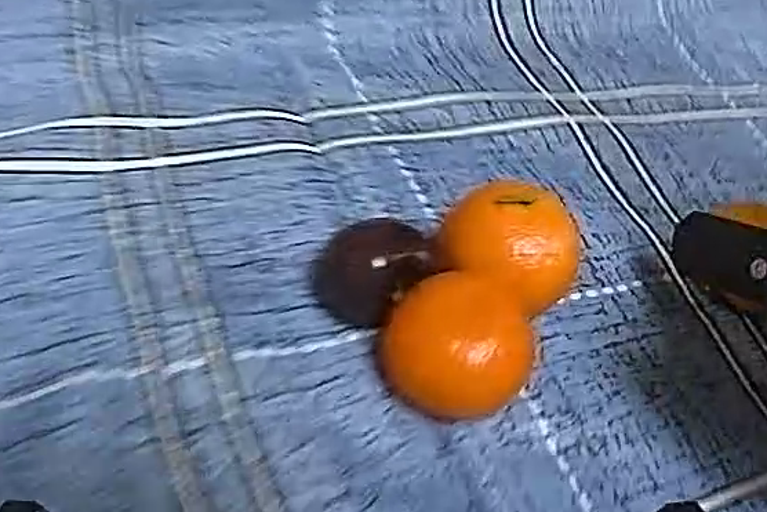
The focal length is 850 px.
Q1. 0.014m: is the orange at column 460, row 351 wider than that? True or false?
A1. true

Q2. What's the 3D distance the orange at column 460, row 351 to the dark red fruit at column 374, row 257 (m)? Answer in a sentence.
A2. The dark red fruit at column 374, row 257 lies at a distance from the orange at column 460, row 351 of about 0.033m.

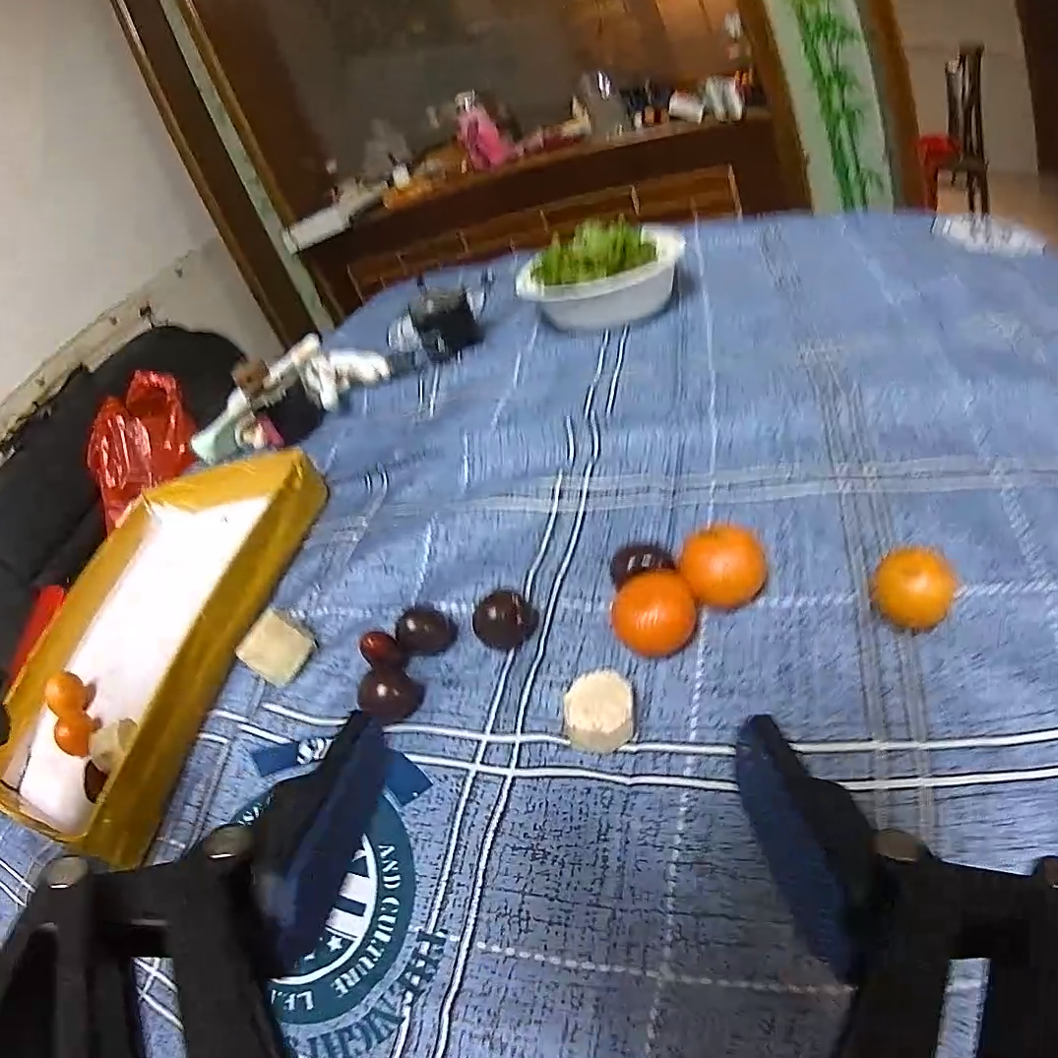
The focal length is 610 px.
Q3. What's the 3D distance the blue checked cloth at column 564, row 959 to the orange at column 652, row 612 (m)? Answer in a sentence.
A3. The orange at column 652, row 612 lies at a distance from the blue checked cloth at column 564, row 959 of about 0.131m.

